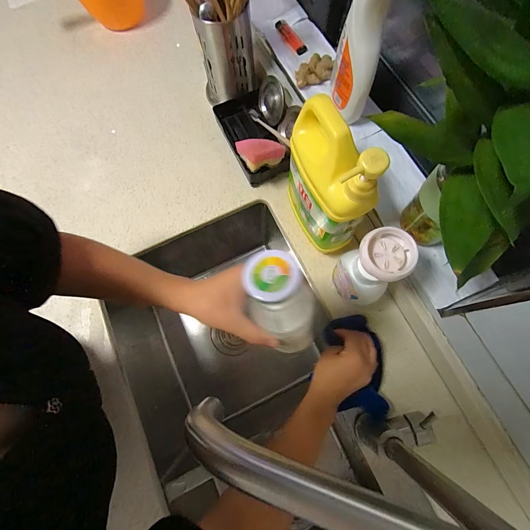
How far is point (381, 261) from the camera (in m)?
0.38
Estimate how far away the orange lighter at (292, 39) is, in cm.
53.7
